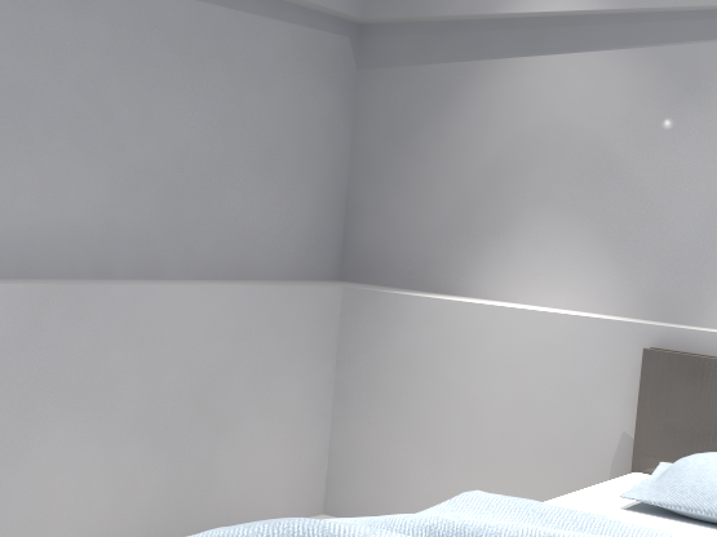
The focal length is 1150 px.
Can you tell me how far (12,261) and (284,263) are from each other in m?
1.32

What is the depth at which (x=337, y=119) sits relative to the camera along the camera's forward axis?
4774 millimetres

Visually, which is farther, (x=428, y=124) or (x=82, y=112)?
(x=428, y=124)

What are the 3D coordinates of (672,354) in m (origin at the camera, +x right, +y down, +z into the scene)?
(1.03, 0.28, 3.81)

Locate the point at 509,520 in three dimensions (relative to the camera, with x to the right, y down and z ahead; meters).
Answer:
(0.37, 0.61, 2.85)

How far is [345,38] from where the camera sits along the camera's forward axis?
4.77 m

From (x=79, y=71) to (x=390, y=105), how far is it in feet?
4.95

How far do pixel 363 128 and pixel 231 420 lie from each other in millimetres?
1414

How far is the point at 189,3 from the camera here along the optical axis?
13.2 ft

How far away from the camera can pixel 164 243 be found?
159 inches

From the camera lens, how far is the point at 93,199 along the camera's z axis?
3758 millimetres

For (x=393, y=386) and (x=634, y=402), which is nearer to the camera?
(x=634, y=402)

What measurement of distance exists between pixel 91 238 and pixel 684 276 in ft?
6.66

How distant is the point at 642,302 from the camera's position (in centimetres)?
410

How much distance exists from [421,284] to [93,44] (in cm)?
168

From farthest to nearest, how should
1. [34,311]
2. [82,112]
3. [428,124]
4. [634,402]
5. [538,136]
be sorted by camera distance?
[428,124], [538,136], [634,402], [82,112], [34,311]

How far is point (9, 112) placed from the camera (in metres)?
3.45

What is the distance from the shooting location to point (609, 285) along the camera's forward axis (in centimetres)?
418

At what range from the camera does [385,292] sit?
4.44 meters

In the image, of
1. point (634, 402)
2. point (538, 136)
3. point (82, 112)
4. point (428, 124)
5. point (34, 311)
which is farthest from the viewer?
point (428, 124)

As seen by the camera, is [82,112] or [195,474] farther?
[195,474]

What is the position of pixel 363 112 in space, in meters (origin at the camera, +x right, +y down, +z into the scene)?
(0.02, -0.66, 4.83)

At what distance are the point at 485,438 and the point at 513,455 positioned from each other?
4.8 inches
